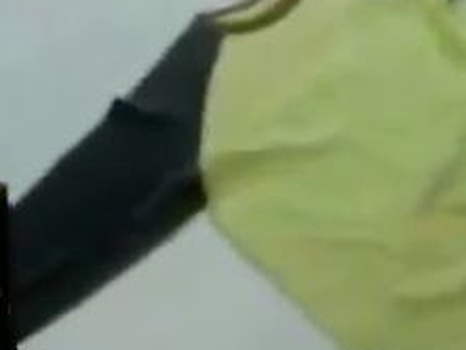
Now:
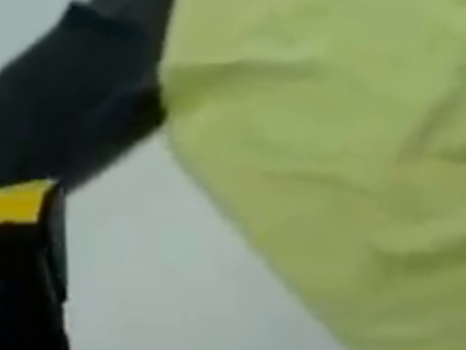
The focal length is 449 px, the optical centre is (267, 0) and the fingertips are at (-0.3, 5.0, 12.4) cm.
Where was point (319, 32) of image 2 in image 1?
[335, 115]
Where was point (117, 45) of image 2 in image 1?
[158, 136]
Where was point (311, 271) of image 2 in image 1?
[342, 320]
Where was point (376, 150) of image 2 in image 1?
[392, 212]
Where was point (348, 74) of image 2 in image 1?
[363, 149]
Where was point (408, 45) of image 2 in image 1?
[415, 115]
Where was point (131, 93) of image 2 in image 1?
[177, 180]
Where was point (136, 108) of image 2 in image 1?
[181, 194]
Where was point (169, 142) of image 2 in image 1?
[213, 222]
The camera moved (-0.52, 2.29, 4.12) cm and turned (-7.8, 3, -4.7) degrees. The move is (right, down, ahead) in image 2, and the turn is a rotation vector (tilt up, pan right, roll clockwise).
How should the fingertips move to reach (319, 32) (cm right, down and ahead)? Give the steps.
In image 1: (335, 115)
Lens distortion: too large to triangulate
Estimated depth ≈ 32.4 cm
Right of the camera = (x - centre x) · depth / focal length = (319 - 267) · 32.4 / 449 = 3.8 cm
Down from the camera = (y - centre y) · depth / focal length = (32 - 0) · 32.4 / 449 = 2.3 cm
Offset = (right, down, depth) - fingertips = (3.8, 2.3, 32.4) - (-0.3, 5.0, 12.4) = (4.1, -2.7, 20.0) cm
Is that point where the fingertips would close? no
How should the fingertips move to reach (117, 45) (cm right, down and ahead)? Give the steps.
In image 1: (158, 136)
Lens distortion: too large to triangulate
Estimated depth ≈ 32.1 cm
Right of the camera ≈ -11.2 cm
Down from the camera ≈ 3.4 cm
Offset = (right, down, depth) - fingertips = (-11.2, 3.4, 32.1) - (-0.3, 5.0, 12.4) = (-10.9, -1.6, 19.7) cm
Is that point where the fingertips would close? no
